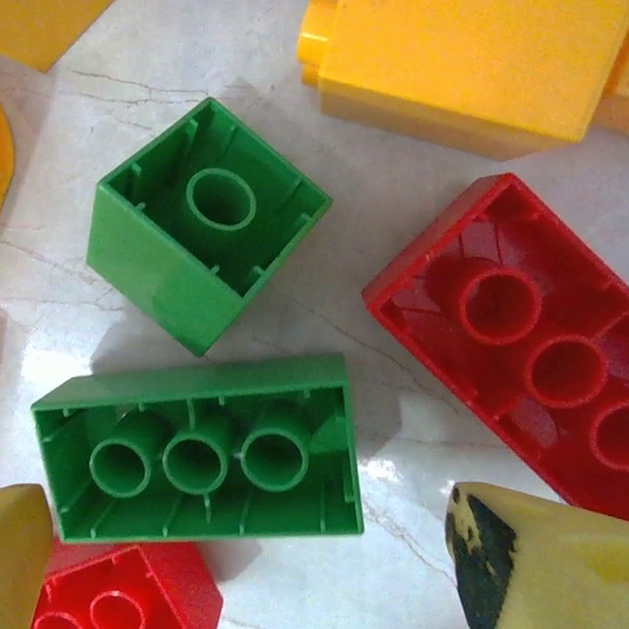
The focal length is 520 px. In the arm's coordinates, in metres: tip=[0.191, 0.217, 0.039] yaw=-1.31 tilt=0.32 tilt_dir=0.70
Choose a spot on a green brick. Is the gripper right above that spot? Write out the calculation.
Green brick: pixel (240, 448)
Going straight down, the gripper lands at: (252, 491)
Offset right in the picture ≈ -0.003 m
Offset up in the picture ≈ 0.005 m
Picture right, in the arm's axes = (cos(yaw), sin(yaw)) = (cos(-1.31), sin(-1.31)) = (0.258, -0.966)
Picture up, in the arm's axes = (-sin(yaw), cos(yaw)) = (0.966, 0.258)
Move = offset right × picture right + offset up × picture up = -0.003 × (0.258, -0.966) + 0.005 × (0.966, 0.258) = (0.004, 0.004) m
Target = tip + move = (0.191, 0.217) + (0.004, 0.004) = (0.195, 0.221) m
Length of the move = √(0.004² + 0.004²) = 0.006 m
Lined up (within 0.02 m)? 0.006 < 0.02, so yes
